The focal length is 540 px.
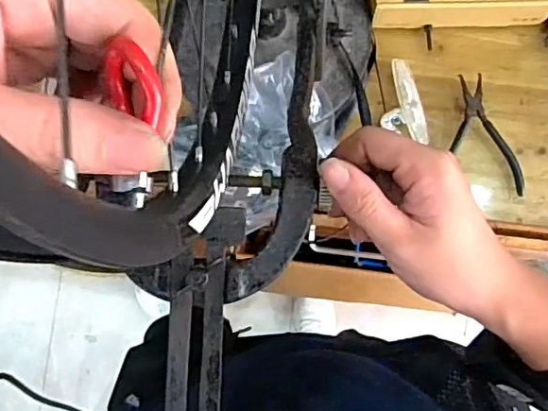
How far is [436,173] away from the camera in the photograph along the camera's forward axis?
11.03 inches

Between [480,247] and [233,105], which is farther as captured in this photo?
[233,105]

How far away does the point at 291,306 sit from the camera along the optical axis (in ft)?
4.607

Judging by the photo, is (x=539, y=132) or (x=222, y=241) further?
(x=539, y=132)

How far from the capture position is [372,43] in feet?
2.167

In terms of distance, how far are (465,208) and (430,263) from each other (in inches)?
1.42

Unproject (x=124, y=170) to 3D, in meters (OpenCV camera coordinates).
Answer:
(-0.046, -0.011, 0.178)

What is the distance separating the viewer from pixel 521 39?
67.6 cm

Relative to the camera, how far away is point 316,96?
62.6 cm

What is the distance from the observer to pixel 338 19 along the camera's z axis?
0.641 meters

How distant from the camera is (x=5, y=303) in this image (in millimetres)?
1487

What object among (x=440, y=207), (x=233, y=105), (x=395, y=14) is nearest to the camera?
(x=440, y=207)

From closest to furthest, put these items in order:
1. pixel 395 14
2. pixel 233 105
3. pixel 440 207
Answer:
pixel 440 207, pixel 233 105, pixel 395 14

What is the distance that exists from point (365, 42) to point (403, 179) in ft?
1.336

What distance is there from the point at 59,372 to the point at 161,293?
1323 millimetres

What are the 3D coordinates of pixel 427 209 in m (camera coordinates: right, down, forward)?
(0.082, 0.002, 0.280)

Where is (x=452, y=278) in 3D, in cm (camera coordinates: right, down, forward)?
(9.7, 3.9, 28.1)

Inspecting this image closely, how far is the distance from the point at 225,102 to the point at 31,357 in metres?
1.322

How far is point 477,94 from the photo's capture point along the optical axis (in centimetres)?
64.7

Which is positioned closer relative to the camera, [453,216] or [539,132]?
[453,216]

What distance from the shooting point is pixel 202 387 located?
0.950 ft

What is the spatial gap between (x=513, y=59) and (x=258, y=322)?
3.130ft

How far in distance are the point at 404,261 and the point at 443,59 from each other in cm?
46.8
